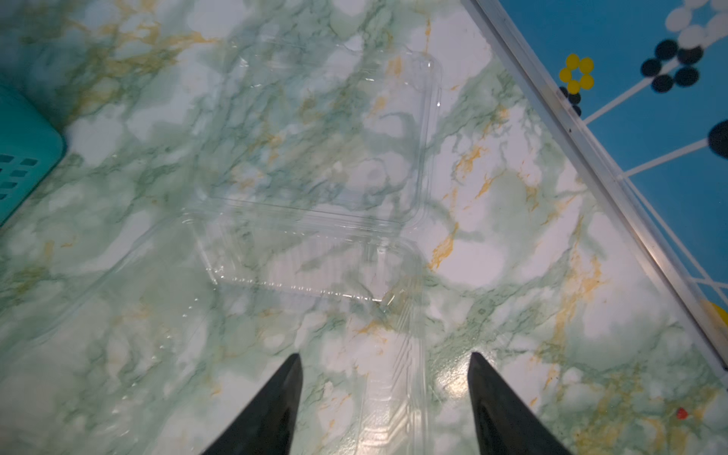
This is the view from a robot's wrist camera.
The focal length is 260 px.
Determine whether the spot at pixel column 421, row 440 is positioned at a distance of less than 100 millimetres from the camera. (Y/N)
N
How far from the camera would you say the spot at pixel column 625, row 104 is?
Around 208 millimetres
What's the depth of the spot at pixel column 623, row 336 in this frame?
Around 189 millimetres
